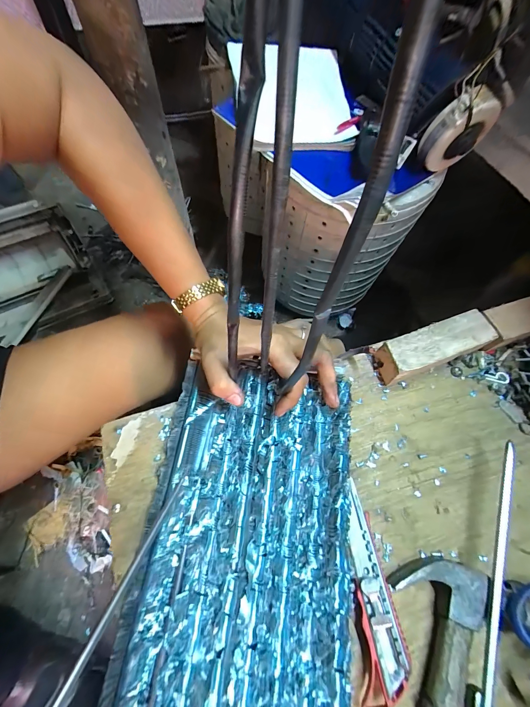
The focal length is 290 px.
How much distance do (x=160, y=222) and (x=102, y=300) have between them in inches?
22.28

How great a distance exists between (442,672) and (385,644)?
1.65 inches

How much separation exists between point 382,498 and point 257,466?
122 mm

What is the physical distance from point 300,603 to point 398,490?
0.13 metres

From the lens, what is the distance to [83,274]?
729 millimetres

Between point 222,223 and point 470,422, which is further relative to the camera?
point 222,223

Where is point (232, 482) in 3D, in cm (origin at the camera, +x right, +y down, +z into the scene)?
(-2.9, 11.3, 25.3)

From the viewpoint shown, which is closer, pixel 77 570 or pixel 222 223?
pixel 77 570

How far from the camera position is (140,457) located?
27.8 centimetres

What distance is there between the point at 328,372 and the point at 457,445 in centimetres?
16.0

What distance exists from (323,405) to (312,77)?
446 millimetres

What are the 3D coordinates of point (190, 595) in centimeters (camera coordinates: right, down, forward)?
(-5.6, 18.3, 21.9)

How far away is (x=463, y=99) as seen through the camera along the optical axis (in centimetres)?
33.2

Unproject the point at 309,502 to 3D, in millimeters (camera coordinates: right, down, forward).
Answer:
(37, 125, 243)

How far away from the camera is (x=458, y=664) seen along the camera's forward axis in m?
0.21

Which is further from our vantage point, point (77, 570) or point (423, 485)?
point (77, 570)

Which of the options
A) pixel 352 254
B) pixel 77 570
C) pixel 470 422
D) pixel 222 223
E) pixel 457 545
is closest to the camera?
pixel 352 254

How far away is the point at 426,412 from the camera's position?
0.996 ft

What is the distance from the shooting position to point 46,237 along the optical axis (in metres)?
0.73

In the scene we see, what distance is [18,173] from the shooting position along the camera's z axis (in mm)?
858

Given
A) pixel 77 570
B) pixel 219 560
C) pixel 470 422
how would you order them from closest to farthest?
pixel 219 560
pixel 470 422
pixel 77 570

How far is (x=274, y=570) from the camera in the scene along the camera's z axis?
22.5 cm

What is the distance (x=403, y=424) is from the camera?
0.30 metres
